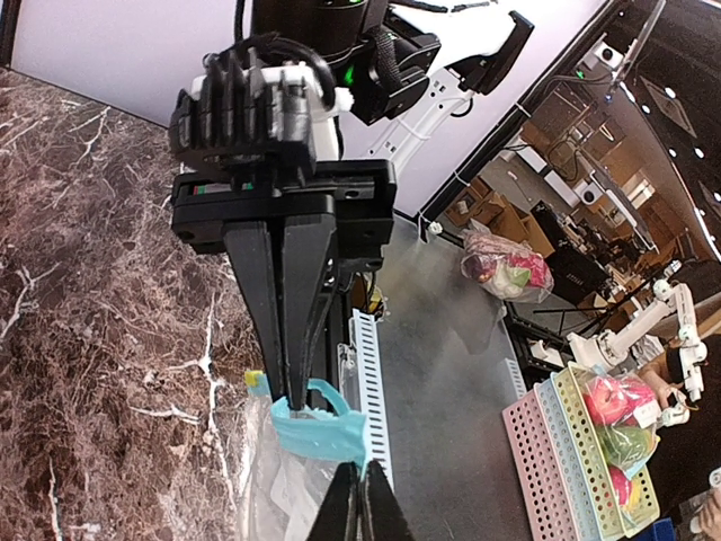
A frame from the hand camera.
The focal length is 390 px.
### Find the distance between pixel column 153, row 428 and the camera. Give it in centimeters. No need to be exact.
32

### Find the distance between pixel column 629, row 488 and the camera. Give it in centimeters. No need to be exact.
41

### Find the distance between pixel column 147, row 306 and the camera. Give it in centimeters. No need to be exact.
39

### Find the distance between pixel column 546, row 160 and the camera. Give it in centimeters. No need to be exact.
73

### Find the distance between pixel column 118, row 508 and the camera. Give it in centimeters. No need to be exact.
25

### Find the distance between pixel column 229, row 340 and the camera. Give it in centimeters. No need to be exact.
43

